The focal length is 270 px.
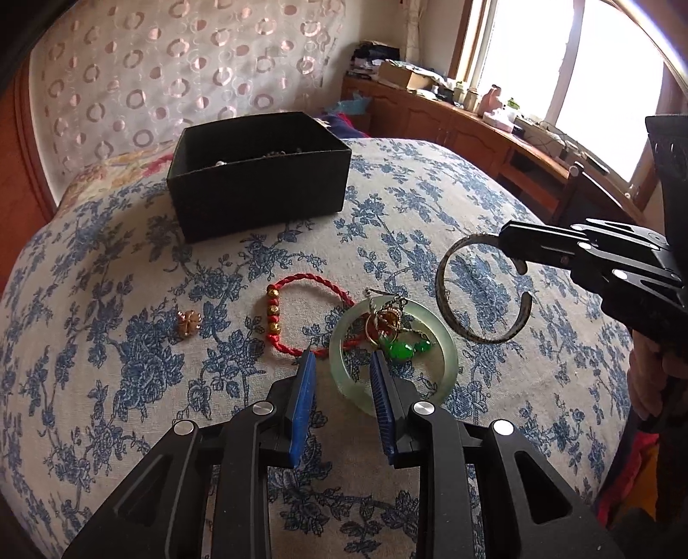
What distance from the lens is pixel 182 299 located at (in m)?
0.142

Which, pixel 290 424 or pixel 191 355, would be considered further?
pixel 191 355

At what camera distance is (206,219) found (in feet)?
0.526

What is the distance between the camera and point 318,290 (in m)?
0.160

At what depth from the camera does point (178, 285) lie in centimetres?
14.7

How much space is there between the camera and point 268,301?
145 mm

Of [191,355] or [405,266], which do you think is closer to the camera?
[191,355]

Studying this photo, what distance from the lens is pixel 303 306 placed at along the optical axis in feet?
0.496

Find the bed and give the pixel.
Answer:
(108, 327)

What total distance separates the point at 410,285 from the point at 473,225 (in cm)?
12.1

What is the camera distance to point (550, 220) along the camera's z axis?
610mm

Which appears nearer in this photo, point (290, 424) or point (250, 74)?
point (290, 424)

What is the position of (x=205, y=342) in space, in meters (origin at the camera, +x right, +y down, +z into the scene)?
(-0.075, 0.027, 0.128)

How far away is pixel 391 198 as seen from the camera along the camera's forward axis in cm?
23.9

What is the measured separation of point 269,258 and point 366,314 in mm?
75

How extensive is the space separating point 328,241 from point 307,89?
2.081m

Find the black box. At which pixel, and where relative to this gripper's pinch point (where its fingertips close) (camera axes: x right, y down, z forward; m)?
[258,176], offset (-0.055, -0.110, 0.023)

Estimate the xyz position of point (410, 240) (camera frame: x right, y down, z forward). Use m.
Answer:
(0.053, -0.042, 0.203)

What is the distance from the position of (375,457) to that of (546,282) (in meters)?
0.224
